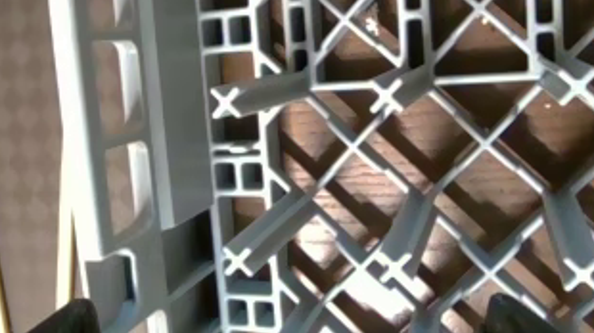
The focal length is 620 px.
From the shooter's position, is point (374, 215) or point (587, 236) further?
point (374, 215)

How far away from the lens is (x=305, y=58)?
27.5cm

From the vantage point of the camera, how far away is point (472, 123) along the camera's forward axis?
0.26 metres

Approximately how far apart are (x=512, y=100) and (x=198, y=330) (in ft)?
0.57

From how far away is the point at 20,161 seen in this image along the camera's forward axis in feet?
1.13

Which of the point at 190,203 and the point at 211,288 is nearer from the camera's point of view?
the point at 190,203

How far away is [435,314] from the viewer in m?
0.28

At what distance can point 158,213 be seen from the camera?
0.26m

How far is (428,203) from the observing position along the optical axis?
27.1cm

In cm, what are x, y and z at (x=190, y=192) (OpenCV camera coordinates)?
(-4.7, 1.1, 27.5)

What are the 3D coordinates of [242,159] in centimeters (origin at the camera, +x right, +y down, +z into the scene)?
(-2.5, -0.3, 28.8)

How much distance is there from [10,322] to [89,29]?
9.14 inches

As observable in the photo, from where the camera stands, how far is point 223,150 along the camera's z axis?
289 mm

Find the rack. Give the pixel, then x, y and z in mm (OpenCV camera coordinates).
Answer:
[478, 69], at (74, -40, 254)

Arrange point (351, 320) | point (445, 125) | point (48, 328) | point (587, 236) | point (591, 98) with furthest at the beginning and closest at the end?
point (351, 320), point (445, 125), point (591, 98), point (587, 236), point (48, 328)

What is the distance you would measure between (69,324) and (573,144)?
223mm

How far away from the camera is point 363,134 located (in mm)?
273
